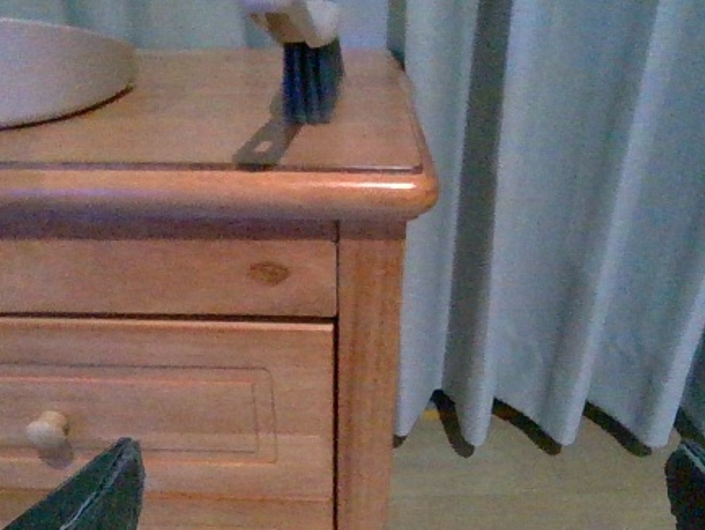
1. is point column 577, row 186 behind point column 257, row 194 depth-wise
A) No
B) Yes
B
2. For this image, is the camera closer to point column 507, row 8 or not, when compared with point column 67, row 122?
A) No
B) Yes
A
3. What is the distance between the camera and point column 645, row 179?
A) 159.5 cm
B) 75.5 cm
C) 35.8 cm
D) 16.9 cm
B
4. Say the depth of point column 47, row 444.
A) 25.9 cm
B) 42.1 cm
B
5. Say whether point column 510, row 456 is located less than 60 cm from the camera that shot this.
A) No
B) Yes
A
